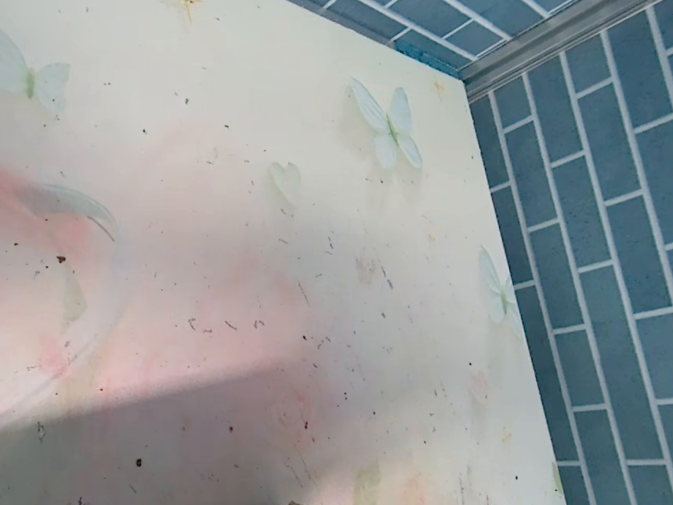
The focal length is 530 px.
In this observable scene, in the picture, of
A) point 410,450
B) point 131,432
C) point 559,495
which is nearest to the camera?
point 131,432

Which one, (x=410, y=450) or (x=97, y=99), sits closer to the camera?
(x=97, y=99)

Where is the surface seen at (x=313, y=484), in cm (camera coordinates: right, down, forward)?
(-1.6, 14.5, 34.5)

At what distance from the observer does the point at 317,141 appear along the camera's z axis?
46.2 centimetres

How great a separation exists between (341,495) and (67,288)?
23.4 centimetres

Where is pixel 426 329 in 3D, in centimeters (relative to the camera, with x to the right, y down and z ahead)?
(7.7, 7.1, 52.4)

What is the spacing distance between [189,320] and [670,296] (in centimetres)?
59.6

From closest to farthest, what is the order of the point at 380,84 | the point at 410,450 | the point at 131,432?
the point at 131,432 < the point at 410,450 < the point at 380,84

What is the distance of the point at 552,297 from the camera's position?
2.528 feet

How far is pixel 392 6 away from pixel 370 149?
169 mm

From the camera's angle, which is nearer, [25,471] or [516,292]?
[25,471]

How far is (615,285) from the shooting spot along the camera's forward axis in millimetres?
734

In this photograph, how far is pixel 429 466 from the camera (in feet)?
1.529

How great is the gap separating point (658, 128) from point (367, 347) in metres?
0.463

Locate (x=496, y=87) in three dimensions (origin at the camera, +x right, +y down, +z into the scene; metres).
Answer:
(0.193, -0.194, 0.813)

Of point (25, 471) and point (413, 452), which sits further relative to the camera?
point (413, 452)

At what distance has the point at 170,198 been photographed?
314mm

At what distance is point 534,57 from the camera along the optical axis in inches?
30.70

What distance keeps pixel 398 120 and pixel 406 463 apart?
318 millimetres

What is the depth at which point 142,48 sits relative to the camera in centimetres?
33.1

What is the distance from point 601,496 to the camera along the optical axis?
28.66 inches

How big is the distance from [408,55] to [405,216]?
9.04 inches

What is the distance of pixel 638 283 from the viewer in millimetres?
722
